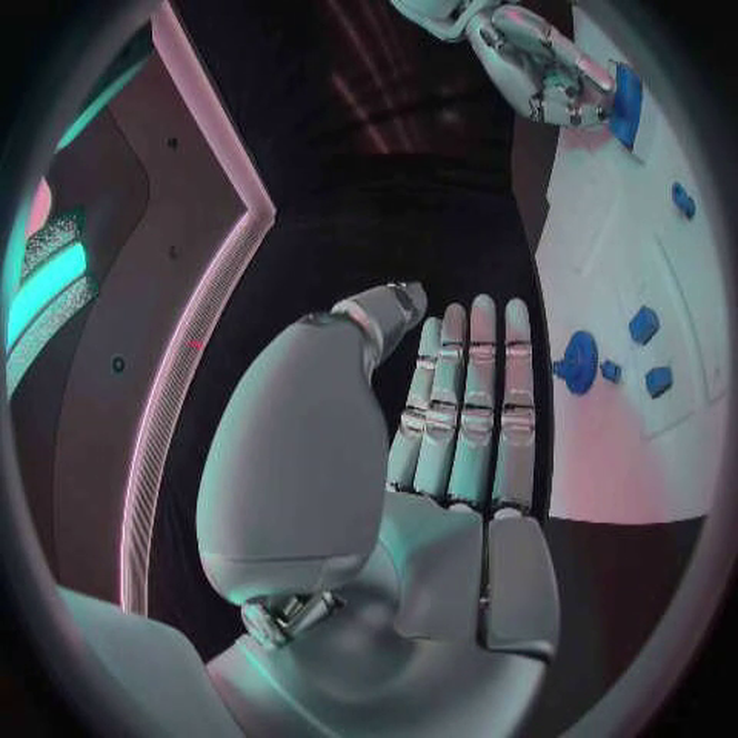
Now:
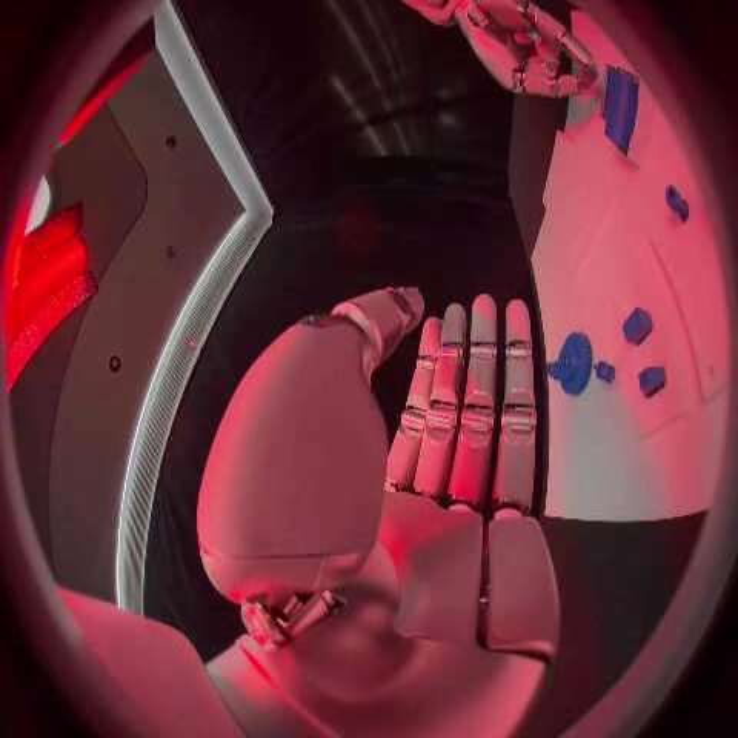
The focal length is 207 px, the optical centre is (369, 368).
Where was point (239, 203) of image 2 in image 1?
[240, 203]
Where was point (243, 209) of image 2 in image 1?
[245, 209]
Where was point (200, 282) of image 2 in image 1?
[202, 282]
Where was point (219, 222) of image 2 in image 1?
[220, 222]
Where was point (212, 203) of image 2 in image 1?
[214, 203]
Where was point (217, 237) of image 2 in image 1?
[219, 237]
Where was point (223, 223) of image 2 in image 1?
[225, 223]
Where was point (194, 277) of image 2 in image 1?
[196, 277]
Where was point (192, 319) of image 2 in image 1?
[195, 319]
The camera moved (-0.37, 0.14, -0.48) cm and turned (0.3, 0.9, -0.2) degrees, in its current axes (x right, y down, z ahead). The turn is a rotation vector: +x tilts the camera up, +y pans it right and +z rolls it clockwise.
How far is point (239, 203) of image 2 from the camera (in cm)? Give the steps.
In image 1: (240, 203)
Lens distortion: too large to triangulate
Depth ≈ 135.6 cm
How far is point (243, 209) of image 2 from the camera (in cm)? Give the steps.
In image 1: (245, 209)
Lens distortion: too large to triangulate
Depth ≈ 140.1 cm
